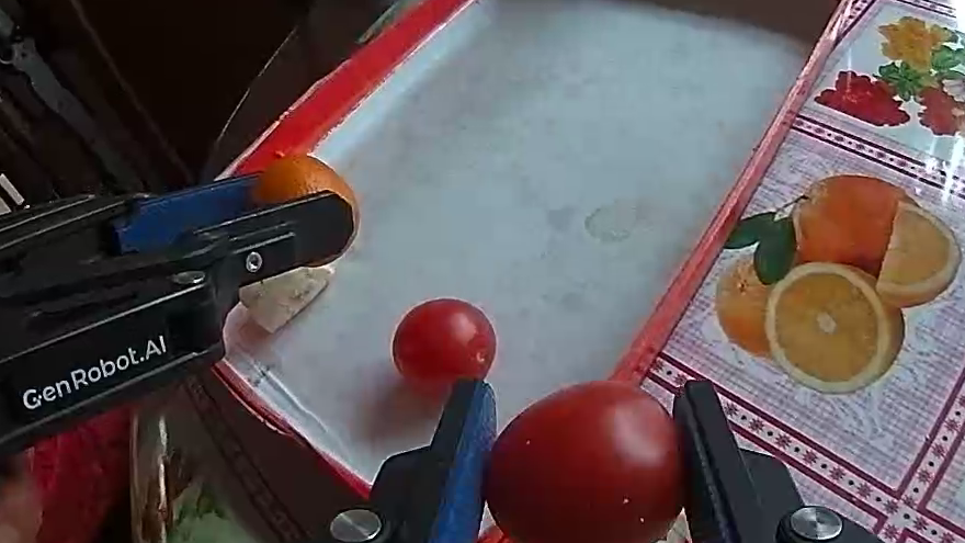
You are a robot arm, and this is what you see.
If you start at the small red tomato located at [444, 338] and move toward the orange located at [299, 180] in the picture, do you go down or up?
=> Up
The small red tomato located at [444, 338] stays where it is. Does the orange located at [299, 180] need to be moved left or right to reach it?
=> Right
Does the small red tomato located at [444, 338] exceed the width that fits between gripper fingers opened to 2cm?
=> Yes
